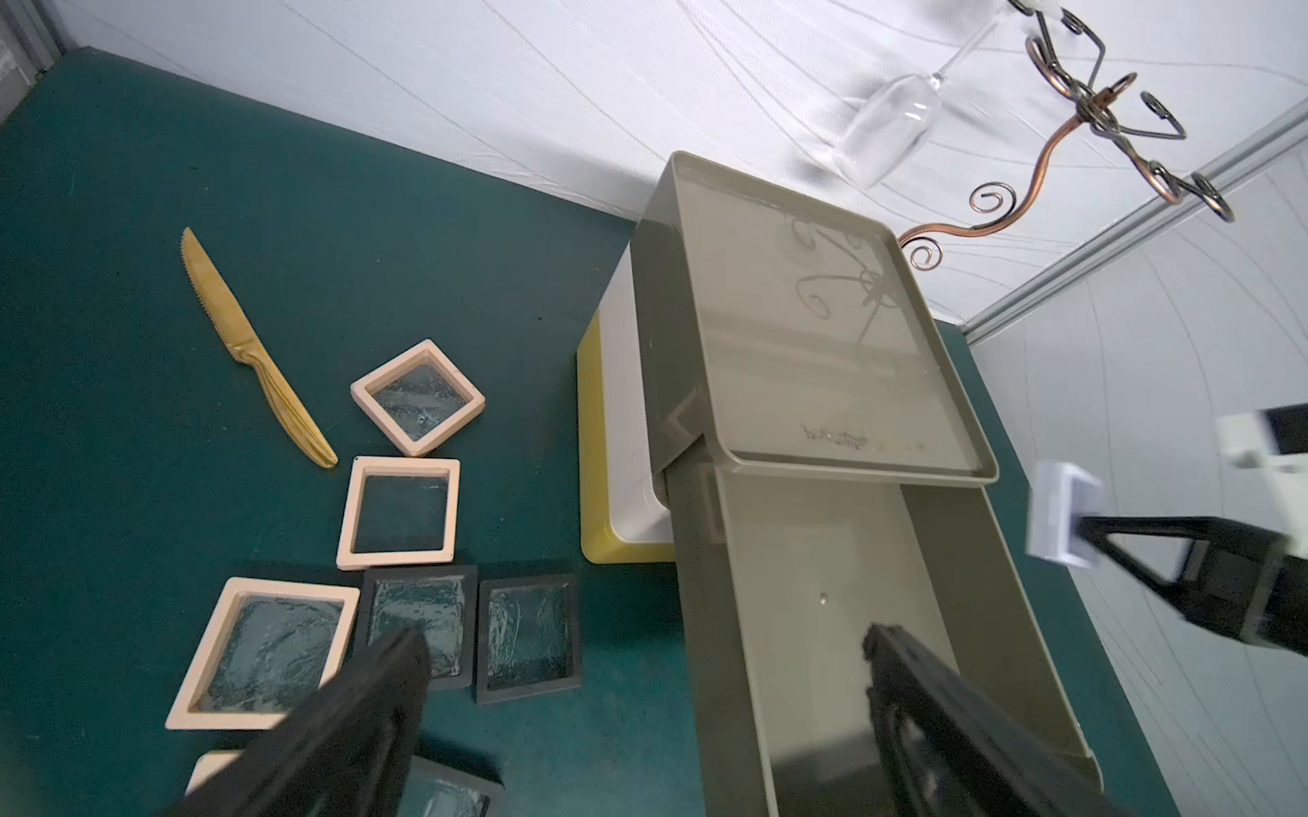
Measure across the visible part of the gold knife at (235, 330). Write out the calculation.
True size ≈ 20.4 cm
Edges: (180, 244), (323, 467)
Size in the image = sqrt((323 - 180)^2 + (467 - 244)^2) = 265 px
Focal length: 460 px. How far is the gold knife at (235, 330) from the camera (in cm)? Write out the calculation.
Depth = focal length * true size / size in the image = 460 * 20.4 / 265 = 35.4 cm
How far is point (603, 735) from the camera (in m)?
0.31
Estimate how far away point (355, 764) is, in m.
0.08
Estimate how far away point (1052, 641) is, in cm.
52.8
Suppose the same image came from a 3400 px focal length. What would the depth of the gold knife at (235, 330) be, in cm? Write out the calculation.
Depth = focal length * true size / size in the image = 3400 * 20.4 / 265 = 261.7 cm
